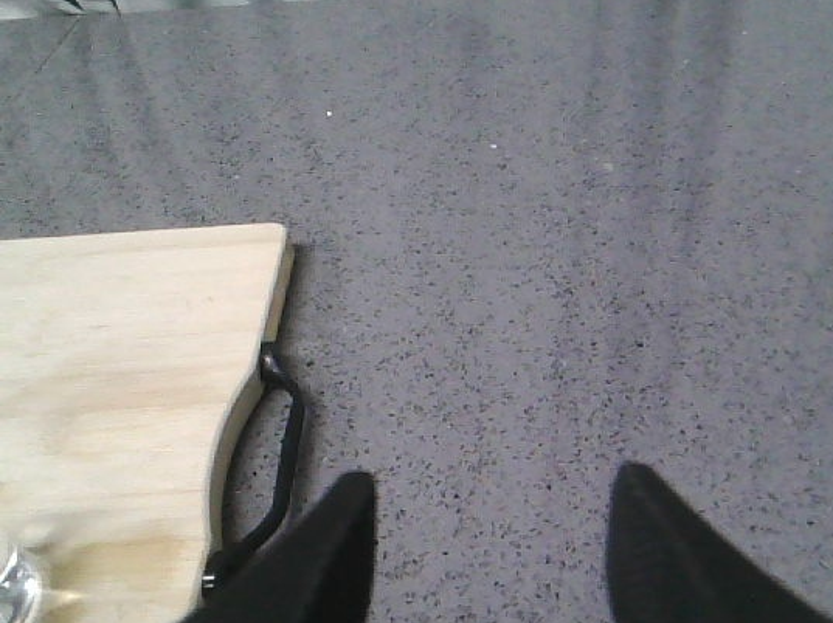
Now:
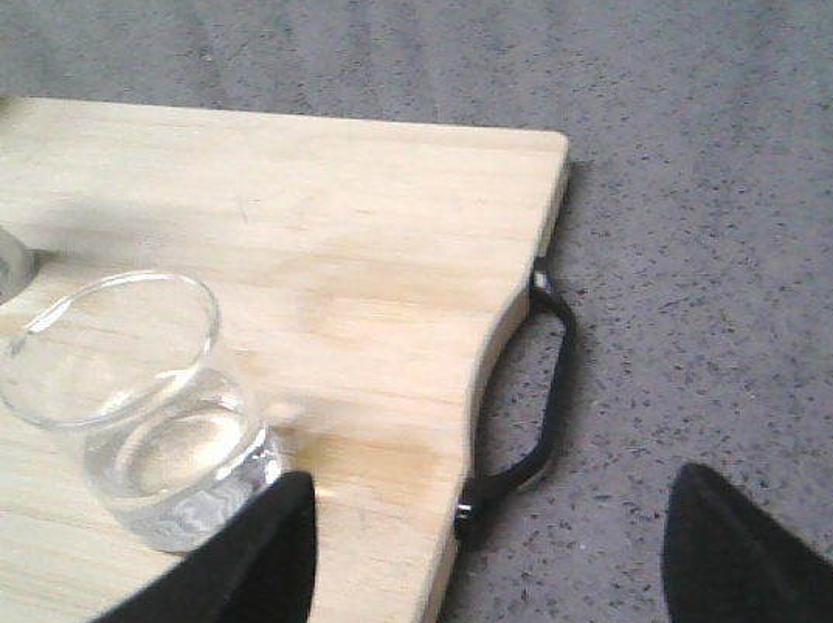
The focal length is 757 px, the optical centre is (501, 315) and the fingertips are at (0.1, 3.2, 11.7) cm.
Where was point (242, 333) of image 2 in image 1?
out of view
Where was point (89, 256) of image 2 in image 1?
out of view
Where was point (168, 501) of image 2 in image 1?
out of view
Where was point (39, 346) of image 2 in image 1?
out of view
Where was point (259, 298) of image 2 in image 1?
[4, 429]
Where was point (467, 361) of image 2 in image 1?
[204, 451]
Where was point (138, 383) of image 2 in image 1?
out of view
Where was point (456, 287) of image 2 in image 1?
[190, 384]
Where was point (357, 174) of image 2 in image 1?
[89, 290]
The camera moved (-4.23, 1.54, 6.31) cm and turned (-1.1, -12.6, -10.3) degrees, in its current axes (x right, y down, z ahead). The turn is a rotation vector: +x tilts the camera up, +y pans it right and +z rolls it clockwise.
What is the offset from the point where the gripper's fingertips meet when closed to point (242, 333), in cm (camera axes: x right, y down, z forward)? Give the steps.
Same point in image 1: out of view, so can't triangulate
Depth ~ 26.2 cm
Right of the camera = (x - centre x) * depth / focal length = (242 - 501) * 26.2 / 757 = -9.0 cm
Down from the camera = (y - centre y) * depth / focal length = (333 - 315) * 26.2 / 757 = 0.6 cm
From the fingertips = (right, down, depth) - fingertips = (-9.0, 0.6, 26.2) - (0.1, 3.2, 11.7) = (-9.1, -2.6, 14.5) cm
Between the fingers? no
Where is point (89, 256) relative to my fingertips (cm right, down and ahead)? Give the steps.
Same point in image 1: out of view, so can't triangulate
Depth ~ 30.2 cm
Right of the camera = (x - centre x) * depth / focal length = (89 - 501) * 30.2 / 757 = -16.4 cm
Down from the camera = (y - centre y) * depth / focal length = (256 - 315) * 30.2 / 757 = -2.4 cm
From the fingertips = (right, down, depth) - fingertips = (-16.4, -2.4, 30.2) - (0.1, 3.2, 11.7) = (-16.5, -5.6, 18.5) cm
Between the fingers? no
